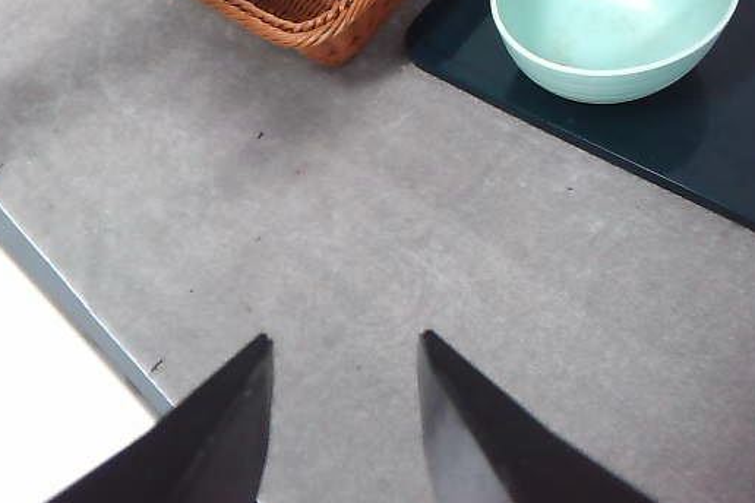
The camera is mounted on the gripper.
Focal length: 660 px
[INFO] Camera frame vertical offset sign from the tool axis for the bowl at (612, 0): Up.
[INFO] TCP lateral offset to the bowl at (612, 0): 16.0cm to the right.
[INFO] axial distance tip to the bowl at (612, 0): 30.5cm.
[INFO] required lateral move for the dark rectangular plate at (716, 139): Right.
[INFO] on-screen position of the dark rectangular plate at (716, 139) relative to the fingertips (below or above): Above.
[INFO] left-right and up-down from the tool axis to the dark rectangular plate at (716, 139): 19.3cm to the right; 2.5cm down.
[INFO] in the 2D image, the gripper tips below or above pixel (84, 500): Above.
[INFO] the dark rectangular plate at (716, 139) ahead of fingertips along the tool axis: 22.7cm.
